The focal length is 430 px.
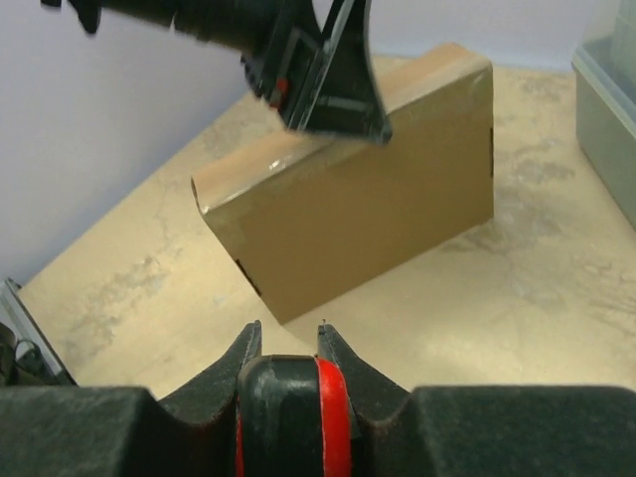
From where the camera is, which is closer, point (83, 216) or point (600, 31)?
point (600, 31)

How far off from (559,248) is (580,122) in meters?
0.15

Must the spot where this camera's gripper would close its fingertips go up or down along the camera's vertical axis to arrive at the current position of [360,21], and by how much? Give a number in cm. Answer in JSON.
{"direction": "up", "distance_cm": 15.1}

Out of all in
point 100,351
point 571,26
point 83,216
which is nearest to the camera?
point 100,351

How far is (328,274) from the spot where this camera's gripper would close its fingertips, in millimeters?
288

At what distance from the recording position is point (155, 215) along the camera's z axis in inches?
26.45

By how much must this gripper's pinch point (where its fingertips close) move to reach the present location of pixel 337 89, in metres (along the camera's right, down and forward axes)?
(0.021, -0.121, 0.125)

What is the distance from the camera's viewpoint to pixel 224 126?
788mm

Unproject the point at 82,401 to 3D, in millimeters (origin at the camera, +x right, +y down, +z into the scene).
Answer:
(-18, 13, 32)

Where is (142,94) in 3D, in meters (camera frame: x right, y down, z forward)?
(-0.301, -0.246, 0.727)

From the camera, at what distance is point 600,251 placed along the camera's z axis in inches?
16.30

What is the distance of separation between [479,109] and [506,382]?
22.8 centimetres

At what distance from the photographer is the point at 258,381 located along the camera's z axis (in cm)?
7.6

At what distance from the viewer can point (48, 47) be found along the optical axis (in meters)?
0.60

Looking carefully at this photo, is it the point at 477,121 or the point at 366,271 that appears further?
the point at 366,271

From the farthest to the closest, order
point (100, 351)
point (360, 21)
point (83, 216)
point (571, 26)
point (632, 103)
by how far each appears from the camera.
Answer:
point (83, 216) > point (571, 26) > point (100, 351) > point (632, 103) > point (360, 21)

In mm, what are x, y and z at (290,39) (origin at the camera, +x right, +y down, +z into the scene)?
(-17, -118, 257)

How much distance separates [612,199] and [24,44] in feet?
2.48

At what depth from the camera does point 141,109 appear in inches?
28.86

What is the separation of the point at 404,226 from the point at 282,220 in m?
0.13

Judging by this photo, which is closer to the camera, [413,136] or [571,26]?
[413,136]

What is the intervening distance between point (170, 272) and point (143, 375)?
146mm

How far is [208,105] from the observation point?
82.4 centimetres

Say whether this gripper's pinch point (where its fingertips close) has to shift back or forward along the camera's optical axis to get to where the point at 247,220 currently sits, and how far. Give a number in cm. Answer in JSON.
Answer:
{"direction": "forward", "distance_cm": 20.3}

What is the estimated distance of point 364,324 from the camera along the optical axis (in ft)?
1.44

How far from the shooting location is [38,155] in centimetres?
63.9

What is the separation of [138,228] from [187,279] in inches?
6.68
